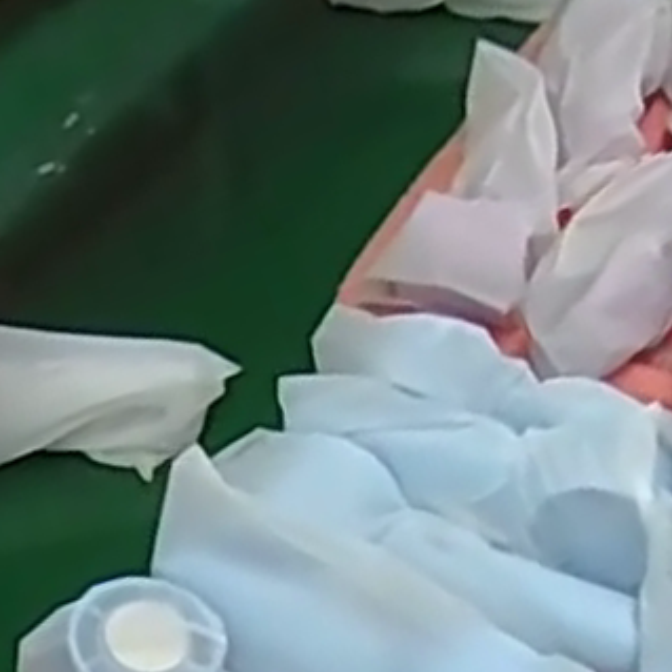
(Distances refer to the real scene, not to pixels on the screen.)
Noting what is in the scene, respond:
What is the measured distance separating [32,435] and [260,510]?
15.9 centimetres

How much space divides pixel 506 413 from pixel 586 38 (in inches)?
12.26

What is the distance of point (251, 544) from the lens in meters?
0.534

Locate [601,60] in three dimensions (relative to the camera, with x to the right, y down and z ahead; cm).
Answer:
(14.3, -15.0, 82.5)

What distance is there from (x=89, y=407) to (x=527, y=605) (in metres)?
0.222

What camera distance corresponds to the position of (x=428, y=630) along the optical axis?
512 mm

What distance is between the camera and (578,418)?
1.983 feet

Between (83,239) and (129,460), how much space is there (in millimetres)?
608

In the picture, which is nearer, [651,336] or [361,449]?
[361,449]

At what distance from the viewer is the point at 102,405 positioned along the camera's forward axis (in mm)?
663

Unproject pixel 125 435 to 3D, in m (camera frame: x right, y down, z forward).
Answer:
(-0.097, 0.046, 0.672)

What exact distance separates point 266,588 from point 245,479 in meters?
0.047

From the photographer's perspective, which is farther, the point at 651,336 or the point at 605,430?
the point at 651,336

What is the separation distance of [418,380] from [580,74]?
0.257 meters

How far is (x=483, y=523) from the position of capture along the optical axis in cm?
57.4

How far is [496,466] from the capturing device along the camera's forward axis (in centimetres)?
58.2

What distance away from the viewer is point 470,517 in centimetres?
57.5

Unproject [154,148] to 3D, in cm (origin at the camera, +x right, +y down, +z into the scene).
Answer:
(-16.0, -16.6, 129.4)

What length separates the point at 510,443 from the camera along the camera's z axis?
0.586 m

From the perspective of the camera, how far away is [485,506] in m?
0.578
